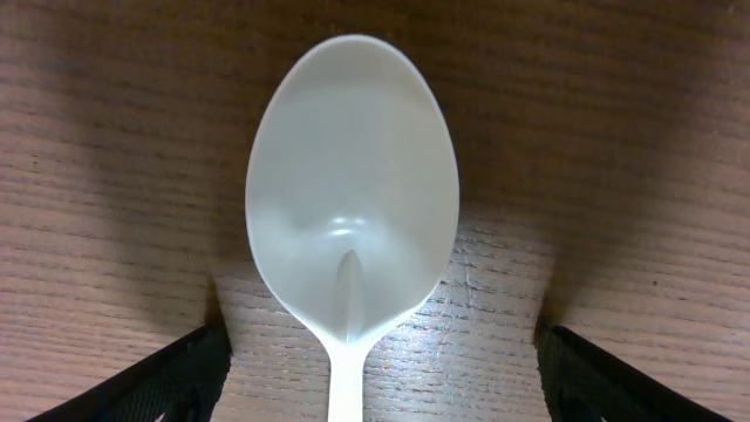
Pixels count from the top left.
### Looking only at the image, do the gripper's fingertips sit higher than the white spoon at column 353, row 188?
no

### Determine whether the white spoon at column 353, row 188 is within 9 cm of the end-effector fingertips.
yes

